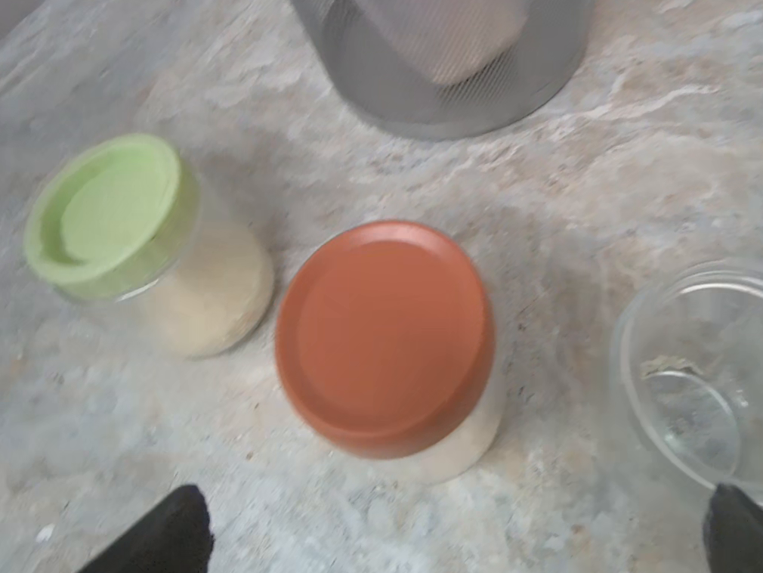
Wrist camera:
### Sliding the fitted lid at (114, 211) straight sideways in the image until it meets the red lid at (387, 324), which direction would it travel: right or left?
right

### If you slide a sheet of paper down over the printed photo from its top edge, which of the fitted lid at (114, 211) or the red lid at (387, 324) gets hidden first?
the fitted lid

### Suppose someone rolled the fitted lid at (114, 211) directly at the red lid at (387, 324). Would it head toward the left or right of the photo?
right

